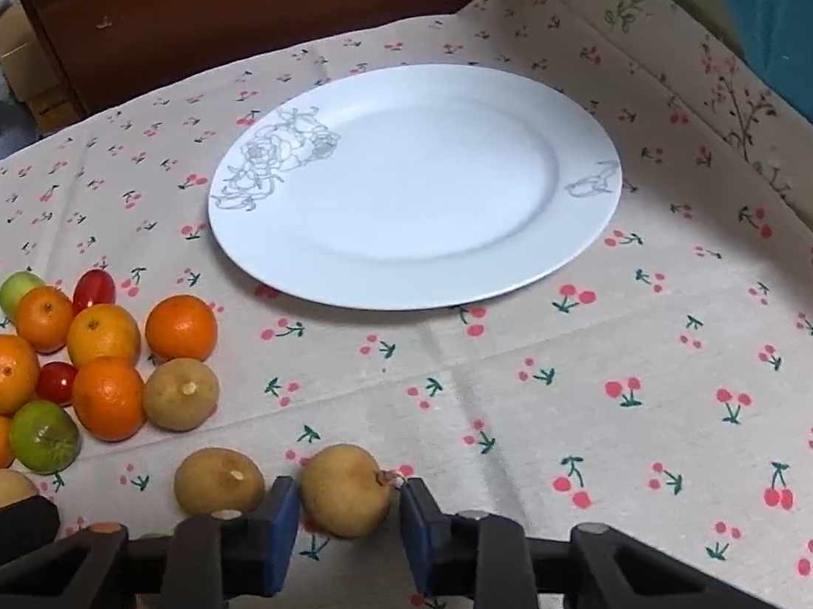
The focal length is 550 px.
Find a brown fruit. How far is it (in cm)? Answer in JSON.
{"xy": [179, 389], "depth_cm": 19.1}
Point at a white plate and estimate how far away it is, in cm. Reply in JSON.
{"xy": [422, 186], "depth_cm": 25.8}
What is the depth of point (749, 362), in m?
0.171
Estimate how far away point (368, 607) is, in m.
0.153
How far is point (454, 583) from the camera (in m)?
0.097
